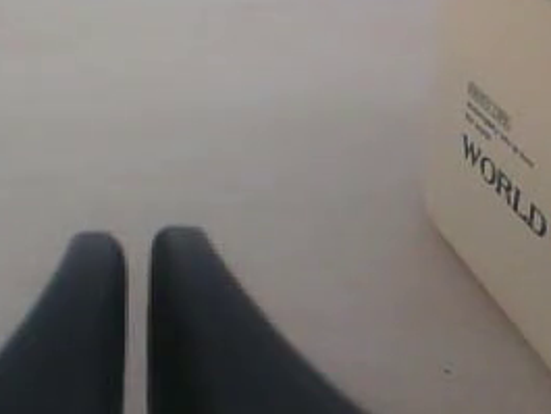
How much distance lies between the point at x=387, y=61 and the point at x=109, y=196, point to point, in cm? About 20.6 cm, straight-line.
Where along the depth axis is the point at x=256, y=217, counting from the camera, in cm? About 46.7 cm from the camera.
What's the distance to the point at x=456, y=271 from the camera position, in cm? The point at x=456, y=271 sits about 44.6 cm away.
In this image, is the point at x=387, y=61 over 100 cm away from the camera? no
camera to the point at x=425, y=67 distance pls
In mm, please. I'd estimate 597 mm.
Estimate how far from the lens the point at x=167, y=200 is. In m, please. Estimated at 0.473 m.
